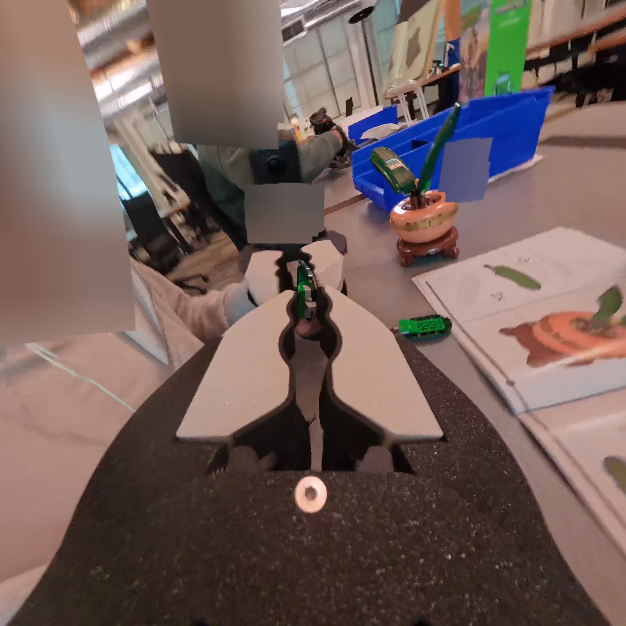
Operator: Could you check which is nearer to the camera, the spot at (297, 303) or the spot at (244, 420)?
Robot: The spot at (244, 420).
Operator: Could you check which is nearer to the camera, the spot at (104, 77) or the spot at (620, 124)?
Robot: The spot at (620, 124).
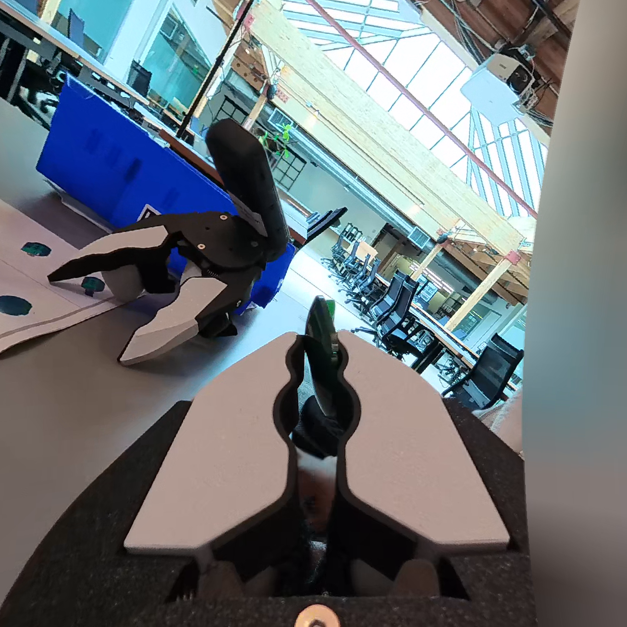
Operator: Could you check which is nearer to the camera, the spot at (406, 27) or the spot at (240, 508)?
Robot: The spot at (240, 508).
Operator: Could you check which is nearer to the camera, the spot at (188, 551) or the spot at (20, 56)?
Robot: The spot at (188, 551).
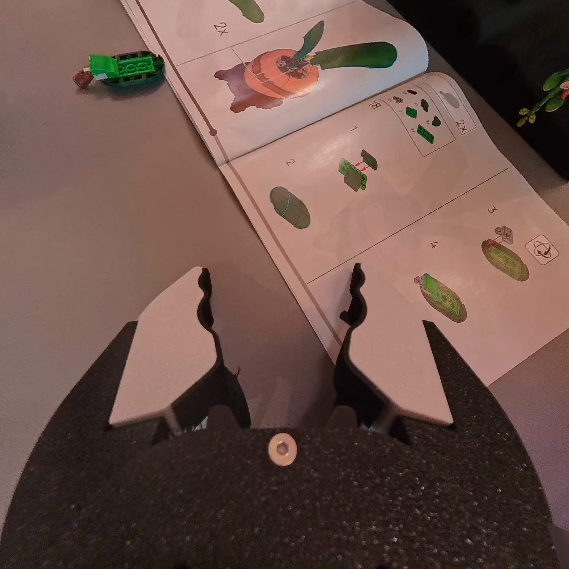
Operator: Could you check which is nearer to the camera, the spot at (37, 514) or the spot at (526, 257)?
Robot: The spot at (37, 514).
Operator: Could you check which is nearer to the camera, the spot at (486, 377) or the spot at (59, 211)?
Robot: The spot at (486, 377).
